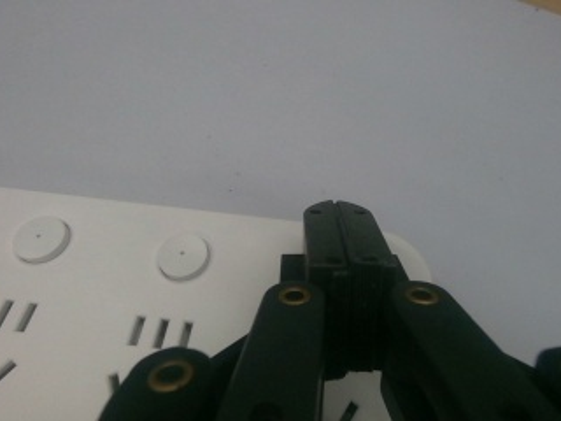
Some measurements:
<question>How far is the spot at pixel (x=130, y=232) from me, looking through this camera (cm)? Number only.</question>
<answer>11.4</answer>
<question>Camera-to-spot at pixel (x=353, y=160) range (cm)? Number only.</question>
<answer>17.3</answer>
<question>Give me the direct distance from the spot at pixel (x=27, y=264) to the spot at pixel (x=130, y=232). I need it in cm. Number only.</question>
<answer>2.8</answer>
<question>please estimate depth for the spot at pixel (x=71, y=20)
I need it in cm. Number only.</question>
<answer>22.8</answer>
